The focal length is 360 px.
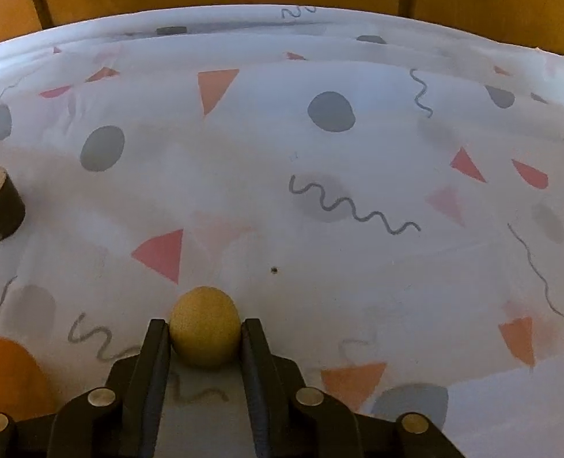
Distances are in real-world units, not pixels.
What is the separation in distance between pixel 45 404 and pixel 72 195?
0.11m

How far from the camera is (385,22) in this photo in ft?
0.96

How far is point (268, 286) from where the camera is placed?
137mm

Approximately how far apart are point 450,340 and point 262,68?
17.5cm

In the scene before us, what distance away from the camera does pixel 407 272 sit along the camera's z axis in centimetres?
14.5

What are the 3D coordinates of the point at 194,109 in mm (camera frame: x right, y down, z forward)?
(-50, -71, 198)

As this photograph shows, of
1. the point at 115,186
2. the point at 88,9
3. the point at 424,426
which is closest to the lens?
the point at 424,426

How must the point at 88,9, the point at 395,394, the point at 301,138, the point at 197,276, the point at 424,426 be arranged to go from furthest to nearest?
the point at 88,9
the point at 301,138
the point at 197,276
the point at 395,394
the point at 424,426

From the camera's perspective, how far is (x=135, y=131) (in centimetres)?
18.7

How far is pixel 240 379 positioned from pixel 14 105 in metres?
0.23

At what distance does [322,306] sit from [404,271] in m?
0.04

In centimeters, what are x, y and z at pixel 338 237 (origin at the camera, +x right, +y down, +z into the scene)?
(2.5, 0.3, 15.4)

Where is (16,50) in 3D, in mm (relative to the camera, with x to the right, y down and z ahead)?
(-257, -189, 250)

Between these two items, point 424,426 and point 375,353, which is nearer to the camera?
point 424,426

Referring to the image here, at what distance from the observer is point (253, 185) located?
0.17m

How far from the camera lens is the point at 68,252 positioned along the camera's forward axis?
0.14m

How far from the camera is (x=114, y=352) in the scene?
0.11m

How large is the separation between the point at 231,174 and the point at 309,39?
17.4 cm

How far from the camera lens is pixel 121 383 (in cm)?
7.8

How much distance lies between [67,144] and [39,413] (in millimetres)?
162

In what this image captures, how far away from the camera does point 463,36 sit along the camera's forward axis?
0.30 m

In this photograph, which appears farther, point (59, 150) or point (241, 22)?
point (241, 22)
